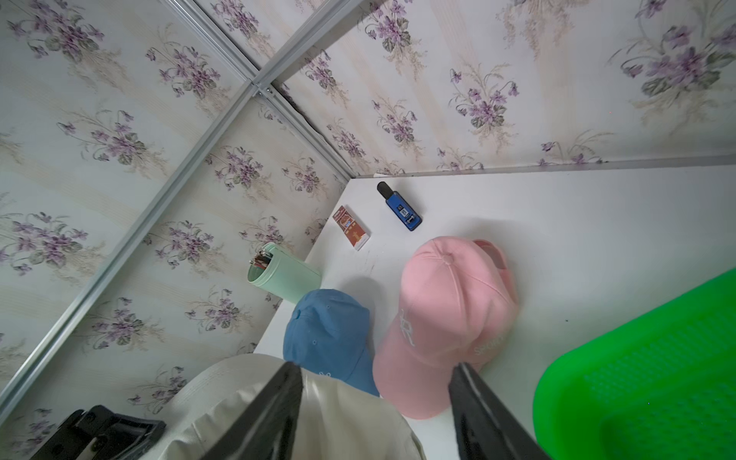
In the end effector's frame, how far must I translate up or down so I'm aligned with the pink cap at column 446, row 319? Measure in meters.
The up/down move of the end effector in its own frame that lines it up with the pink cap at column 446, row 319 is 0.170 m down.
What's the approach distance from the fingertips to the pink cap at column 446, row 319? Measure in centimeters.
The approach-axis offset between the TCP and the pink cap at column 446, row 319 is 20.0 cm.
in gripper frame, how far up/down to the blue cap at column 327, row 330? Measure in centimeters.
The up/down move of the end effector in its own frame that lines it up with the blue cap at column 327, row 330 is 27.7 cm down.
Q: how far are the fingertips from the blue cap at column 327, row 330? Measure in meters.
The distance separating the blue cap at column 327, row 330 from the fingertips is 0.402 m.
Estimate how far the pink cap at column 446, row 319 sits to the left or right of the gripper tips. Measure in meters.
Laterally, the pink cap at column 446, row 319 lies away from the gripper tips by 0.100 m right.
